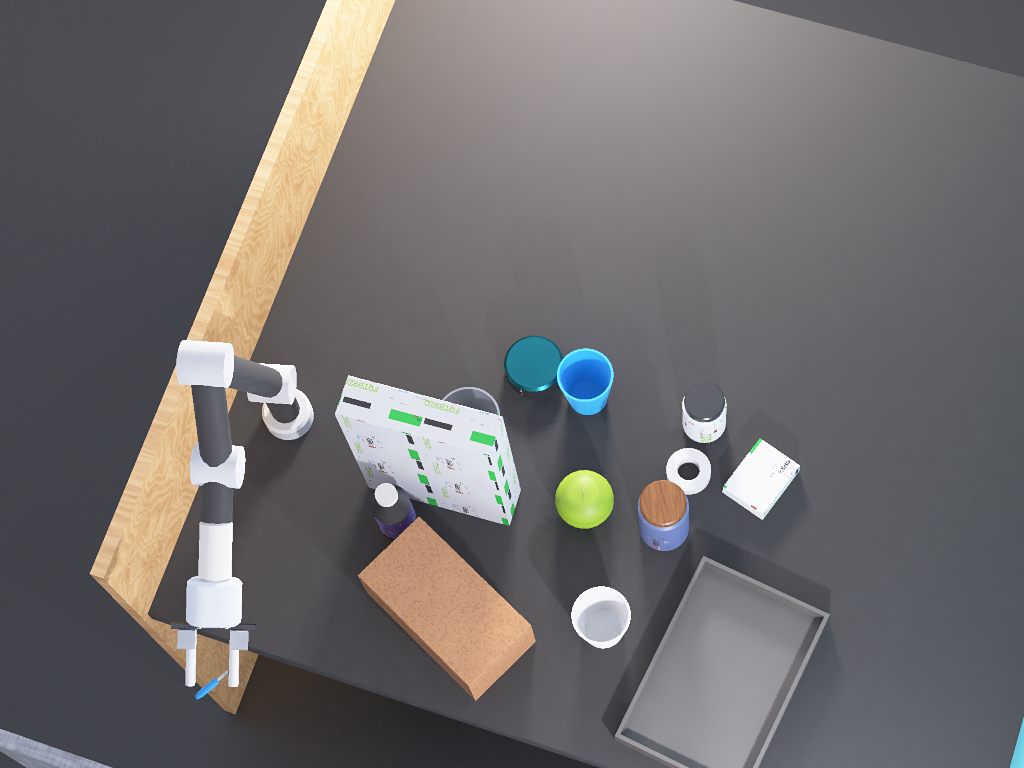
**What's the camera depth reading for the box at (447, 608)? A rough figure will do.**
Seen from the camera, the box at (447, 608) lies at a depth of 304 cm.

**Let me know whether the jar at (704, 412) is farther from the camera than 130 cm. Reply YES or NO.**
YES

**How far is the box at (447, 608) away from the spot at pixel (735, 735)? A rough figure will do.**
From the box at (447, 608) to the spot at pixel (735, 735) it is 42 cm.

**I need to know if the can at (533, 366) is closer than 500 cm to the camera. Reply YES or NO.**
YES

